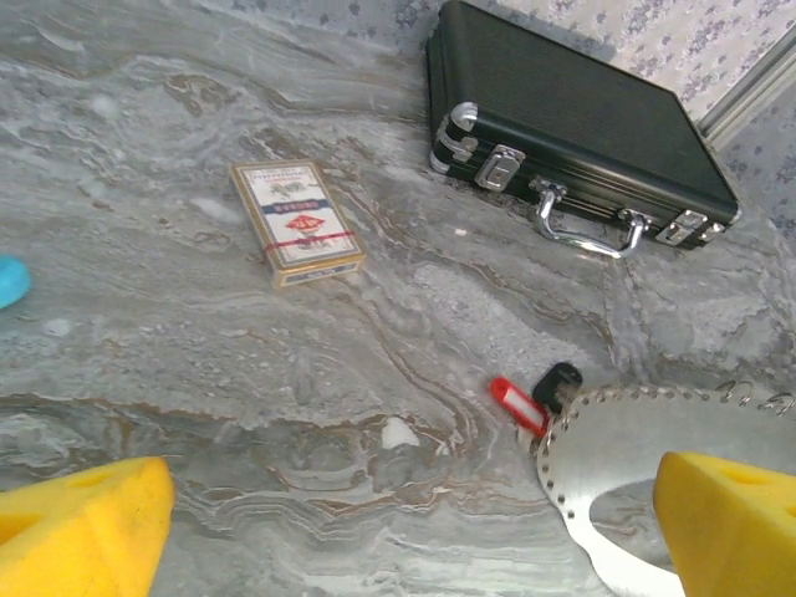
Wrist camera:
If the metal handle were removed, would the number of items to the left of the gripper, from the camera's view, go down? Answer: no
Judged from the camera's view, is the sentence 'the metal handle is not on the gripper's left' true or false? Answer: true
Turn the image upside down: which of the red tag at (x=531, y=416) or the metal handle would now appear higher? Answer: the red tag
